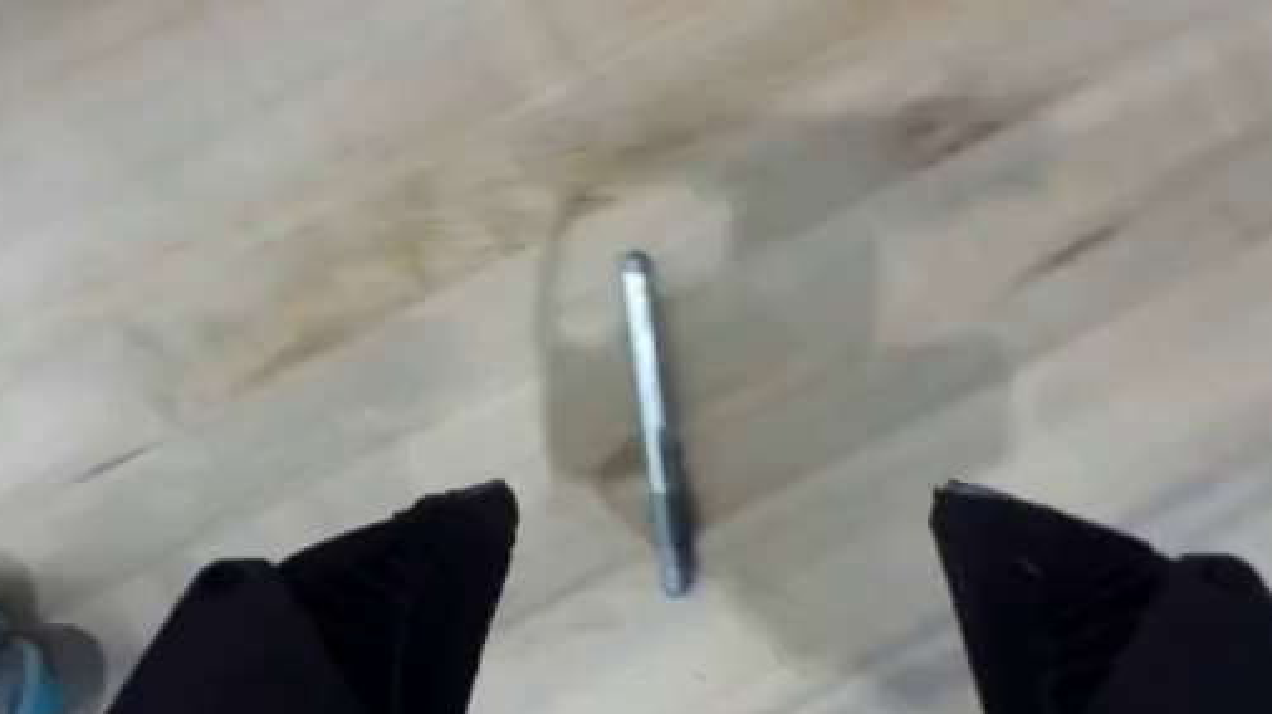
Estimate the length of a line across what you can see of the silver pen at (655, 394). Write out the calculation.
Real size ≈ 14.2 cm
Edge pixels: (639, 251), (679, 593)
Apparent size = √((679 − 639)² + (593 − 251)²) = 344 px
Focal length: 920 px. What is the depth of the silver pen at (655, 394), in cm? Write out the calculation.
Depth = focal length × real size ÷ apparent size = 920 × 14.2 ÷ 344 = 38.0 cm
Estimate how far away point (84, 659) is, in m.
0.38
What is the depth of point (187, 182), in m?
0.36
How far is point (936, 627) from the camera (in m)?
0.40
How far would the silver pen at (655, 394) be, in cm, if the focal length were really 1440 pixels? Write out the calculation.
Depth = focal length × real size ÷ apparent size = 1440 × 14.2 ÷ 344 = 59.4 cm
